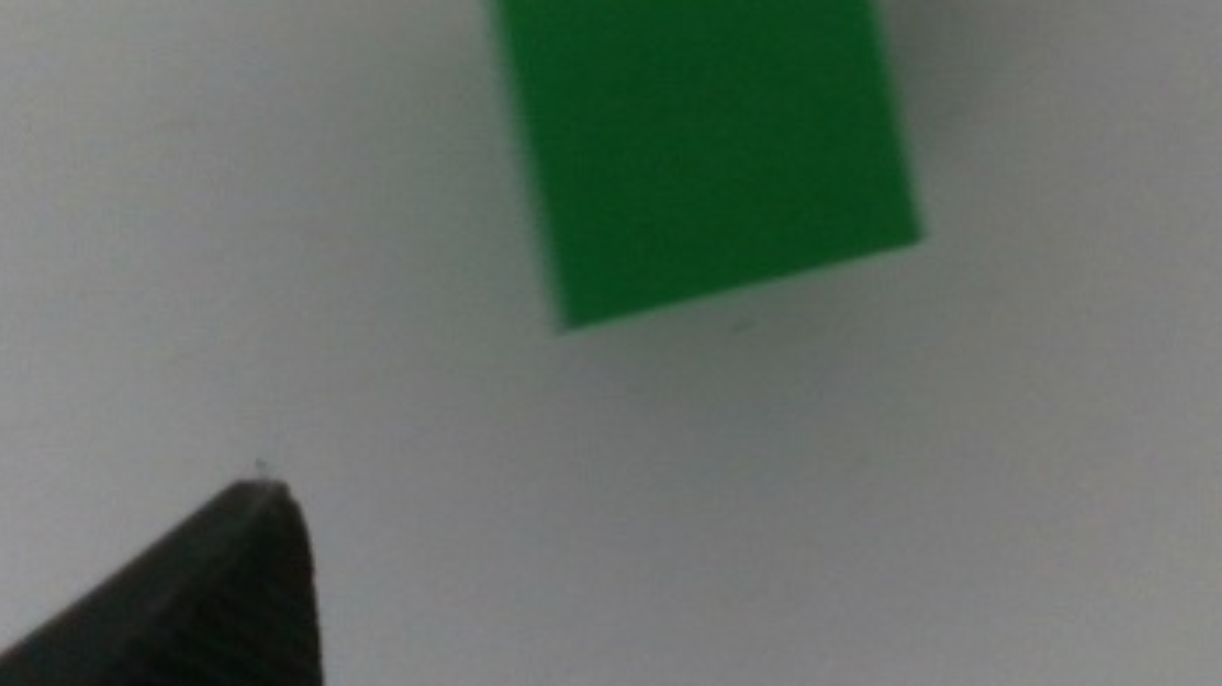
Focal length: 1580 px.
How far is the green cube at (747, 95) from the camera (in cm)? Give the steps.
True size ~ 4.9 cm
Endpoints: (518, 146), (887, 64)
Apparent size = sqrt((887 - 518)**2 + (146 - 64)**2) = 378 px
Distance = focal length * true size / apparent size = 1580 * 4.9 / 378 = 20.5 cm
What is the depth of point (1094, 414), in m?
0.26
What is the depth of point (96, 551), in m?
0.25
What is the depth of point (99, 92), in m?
0.25
